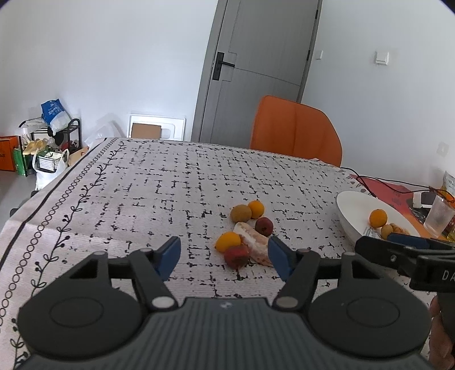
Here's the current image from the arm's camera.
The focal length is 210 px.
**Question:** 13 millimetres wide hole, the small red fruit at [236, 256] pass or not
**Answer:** no

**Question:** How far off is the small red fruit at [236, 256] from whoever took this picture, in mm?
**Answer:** 204

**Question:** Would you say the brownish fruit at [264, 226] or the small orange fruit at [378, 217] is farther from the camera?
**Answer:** small orange fruit

